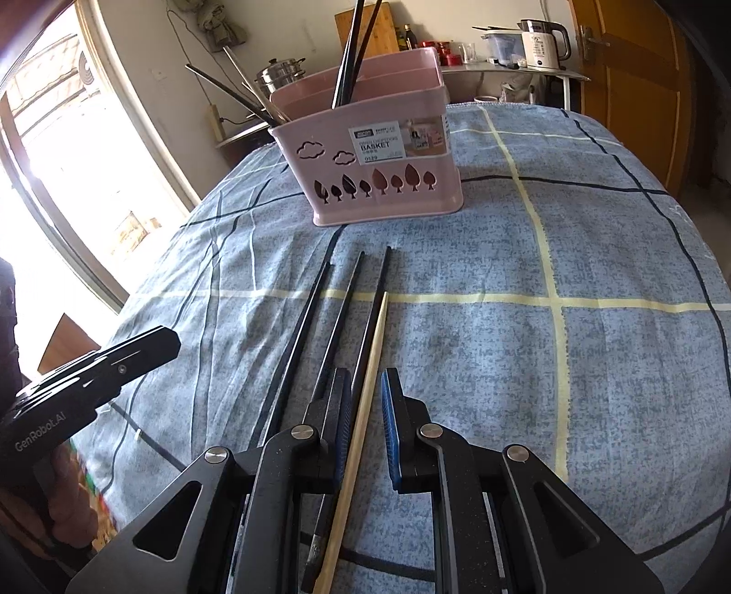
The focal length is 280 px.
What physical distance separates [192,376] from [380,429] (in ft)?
0.528

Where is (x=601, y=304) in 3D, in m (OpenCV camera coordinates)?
(0.149, -0.001, 0.130)

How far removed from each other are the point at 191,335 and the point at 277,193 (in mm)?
226

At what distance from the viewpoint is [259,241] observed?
27.3cm

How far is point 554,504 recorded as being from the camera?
4.5 cm

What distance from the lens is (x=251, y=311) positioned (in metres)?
0.215

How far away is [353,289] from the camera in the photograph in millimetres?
200

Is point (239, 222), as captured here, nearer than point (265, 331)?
No

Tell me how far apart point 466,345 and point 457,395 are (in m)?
0.030

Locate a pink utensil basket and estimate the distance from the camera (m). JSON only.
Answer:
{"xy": [378, 155], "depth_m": 0.199}

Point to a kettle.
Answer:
[543,39]

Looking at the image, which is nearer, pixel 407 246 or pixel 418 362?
pixel 418 362

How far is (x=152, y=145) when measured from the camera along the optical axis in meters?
0.931

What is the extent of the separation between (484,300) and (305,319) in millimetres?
120

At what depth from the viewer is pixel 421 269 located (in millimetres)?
193

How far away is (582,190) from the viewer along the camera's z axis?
0.194 meters

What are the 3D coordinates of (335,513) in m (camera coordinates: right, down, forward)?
(-0.015, 0.104, 0.114)

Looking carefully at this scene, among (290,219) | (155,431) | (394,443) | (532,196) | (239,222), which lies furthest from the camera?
(239,222)

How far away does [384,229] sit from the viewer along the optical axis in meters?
0.230
